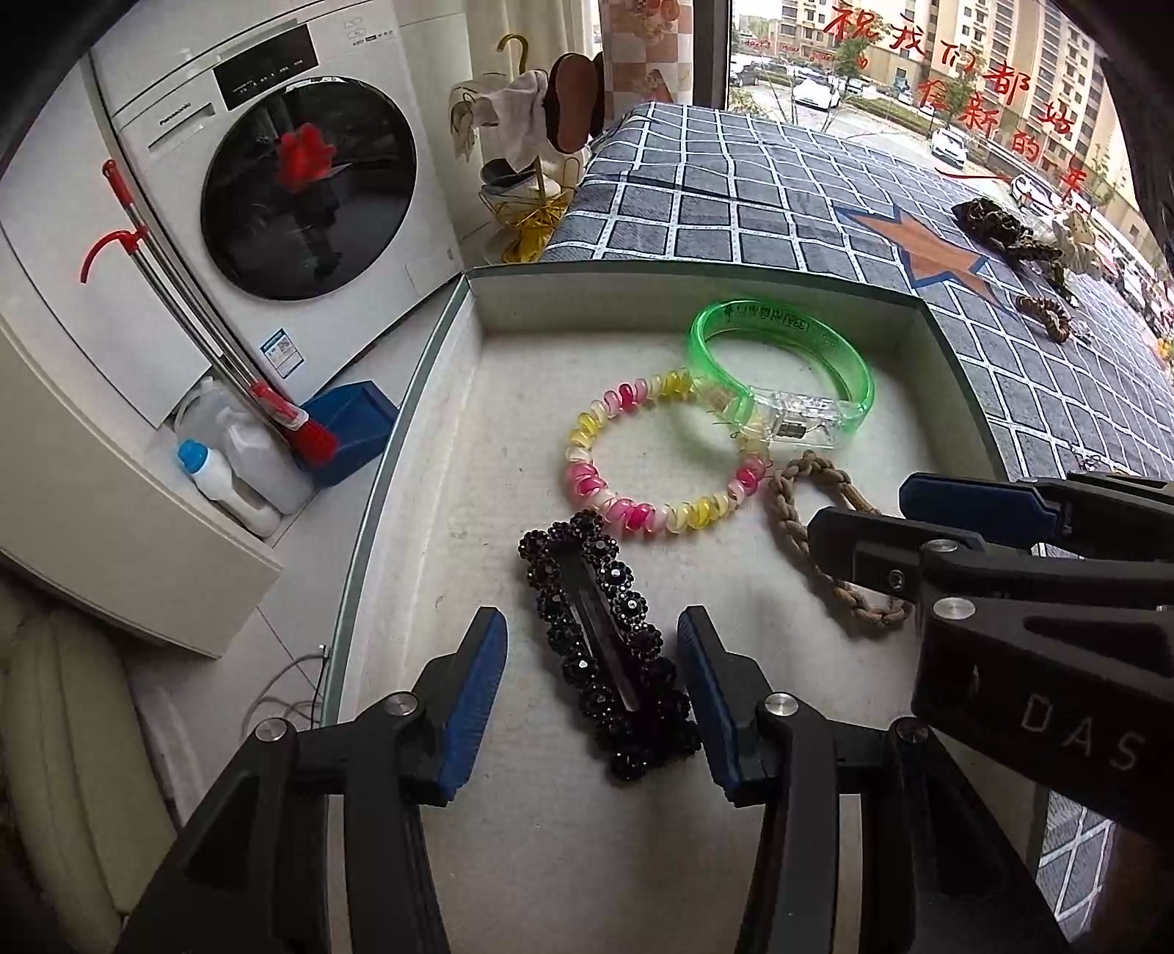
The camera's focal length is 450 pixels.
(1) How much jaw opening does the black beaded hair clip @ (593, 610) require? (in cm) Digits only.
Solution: 2.7
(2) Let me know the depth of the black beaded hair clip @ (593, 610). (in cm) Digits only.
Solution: 12.7
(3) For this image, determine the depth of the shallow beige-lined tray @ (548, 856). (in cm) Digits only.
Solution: 10.1
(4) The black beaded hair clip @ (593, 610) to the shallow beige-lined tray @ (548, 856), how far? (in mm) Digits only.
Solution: 76
